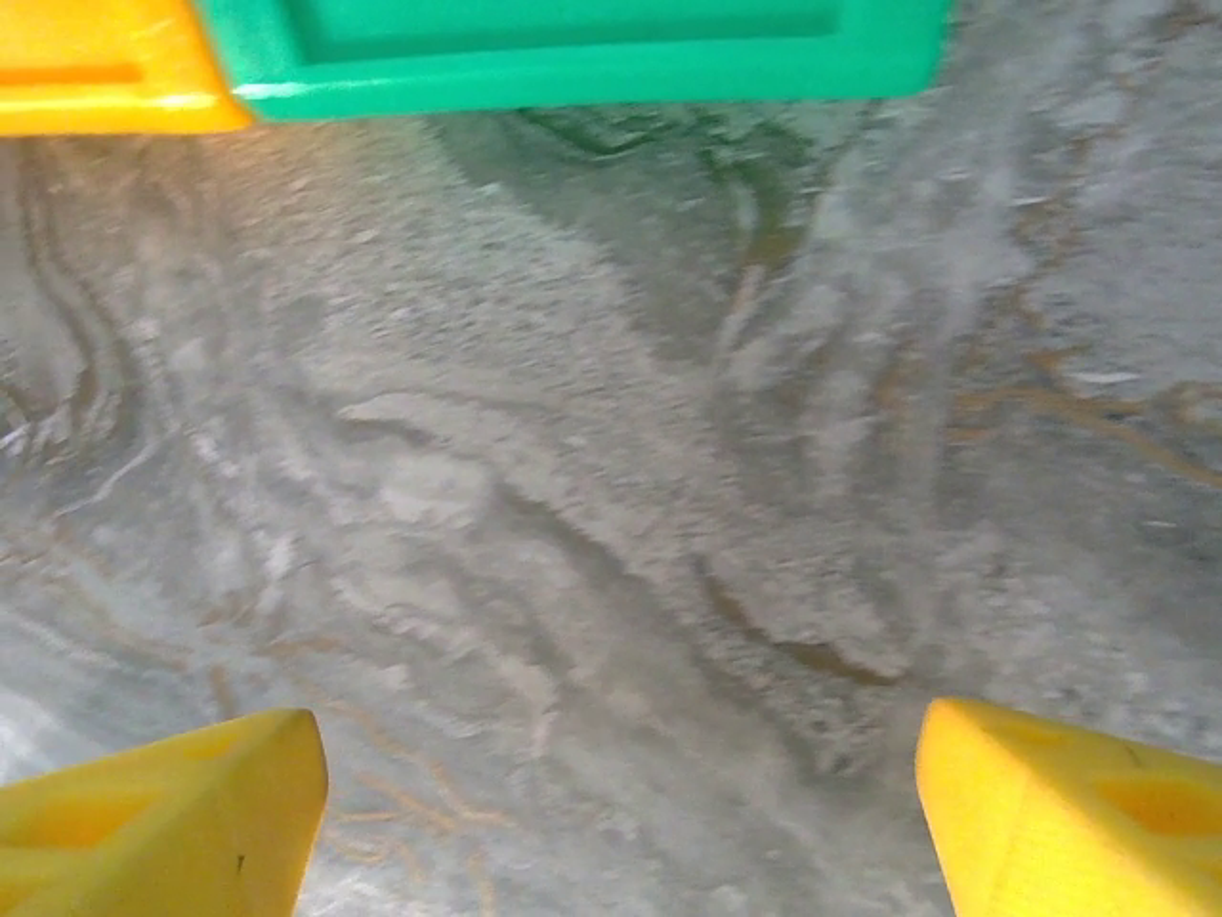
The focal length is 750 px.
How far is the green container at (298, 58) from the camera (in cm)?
12.5
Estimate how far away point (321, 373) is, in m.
0.160
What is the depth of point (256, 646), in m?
0.154
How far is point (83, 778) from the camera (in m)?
0.073
